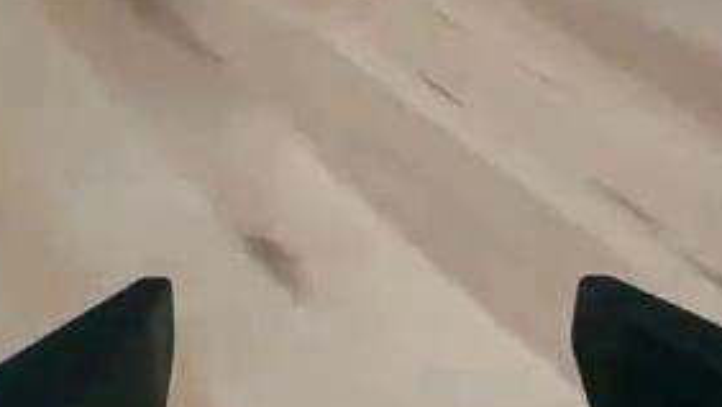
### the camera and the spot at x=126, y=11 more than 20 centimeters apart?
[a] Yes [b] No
a

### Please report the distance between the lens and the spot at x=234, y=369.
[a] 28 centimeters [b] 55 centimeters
a

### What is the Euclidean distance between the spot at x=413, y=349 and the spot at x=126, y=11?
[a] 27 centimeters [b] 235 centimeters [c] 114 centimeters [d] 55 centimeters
a

